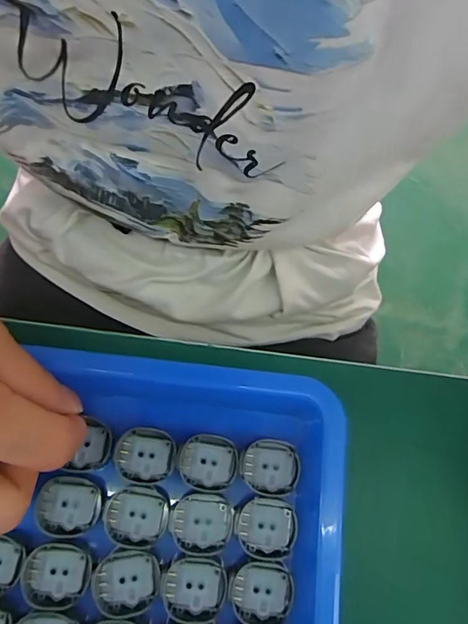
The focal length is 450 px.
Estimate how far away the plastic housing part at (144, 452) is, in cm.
21.5
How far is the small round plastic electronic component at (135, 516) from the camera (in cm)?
20.7
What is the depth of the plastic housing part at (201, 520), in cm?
20.7
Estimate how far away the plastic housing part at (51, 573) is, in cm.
19.8
